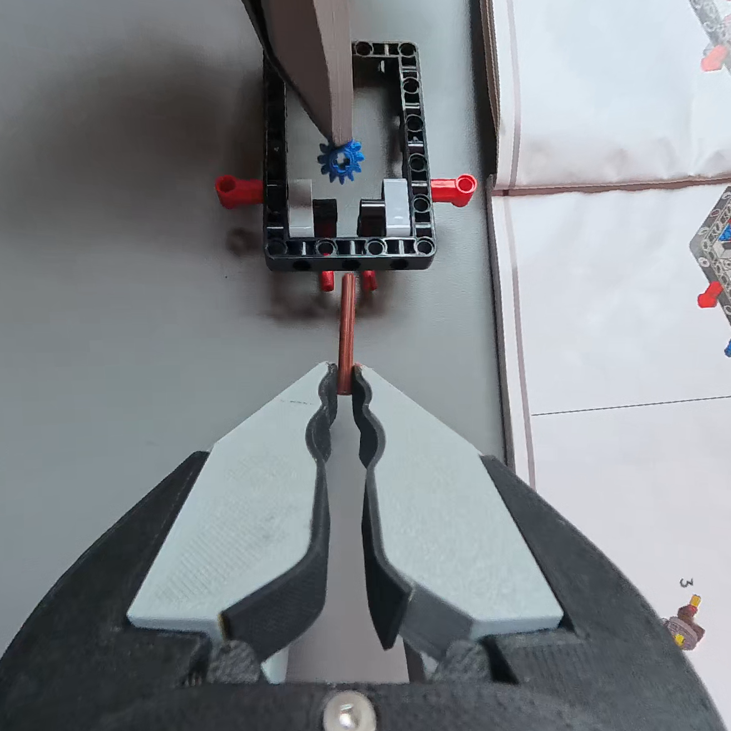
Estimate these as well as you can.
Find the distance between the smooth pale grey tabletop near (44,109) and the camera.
That's 170 millimeters.
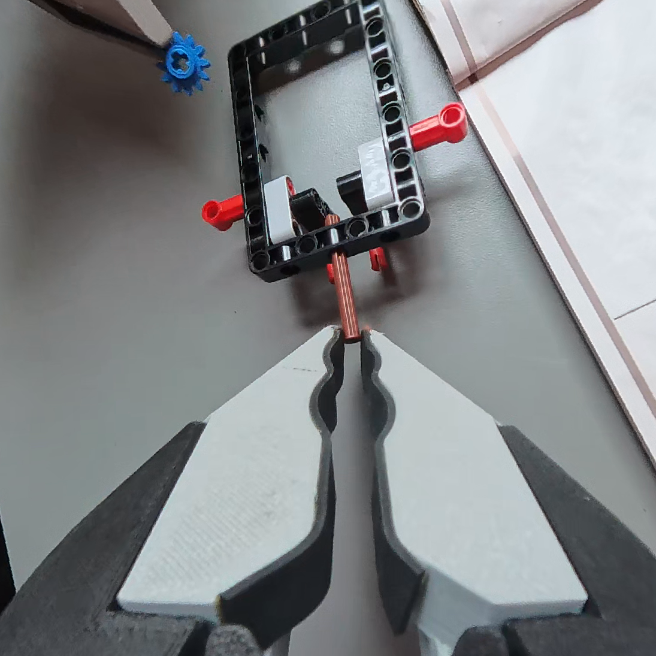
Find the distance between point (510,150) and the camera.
That's 148 millimeters.
